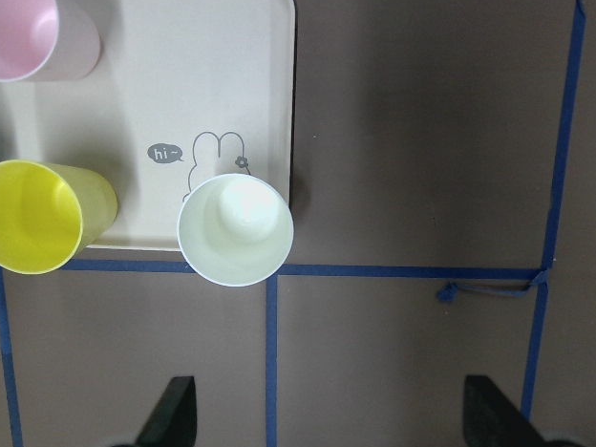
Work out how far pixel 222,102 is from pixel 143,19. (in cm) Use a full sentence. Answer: distance from pixel 222,102 to pixel 143,19 is roughly 8.5 centimeters
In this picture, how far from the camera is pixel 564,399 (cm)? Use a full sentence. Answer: Seen from the camera, pixel 564,399 lies at a depth of 41.1 centimeters.
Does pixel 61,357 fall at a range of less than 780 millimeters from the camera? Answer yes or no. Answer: yes
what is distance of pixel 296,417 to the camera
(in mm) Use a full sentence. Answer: In camera coordinates, pixel 296,417 has a depth of 412 millimeters.
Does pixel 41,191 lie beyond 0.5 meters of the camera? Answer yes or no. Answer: no
